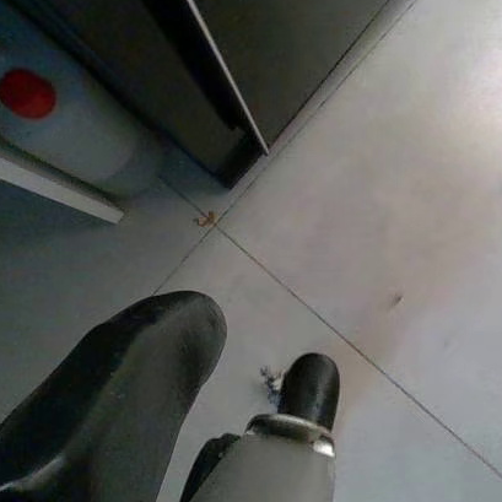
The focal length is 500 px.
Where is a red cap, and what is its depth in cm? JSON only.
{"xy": [52, 102], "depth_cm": 46.1}
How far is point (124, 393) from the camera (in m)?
0.065
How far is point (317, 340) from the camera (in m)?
0.645
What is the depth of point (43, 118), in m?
0.464
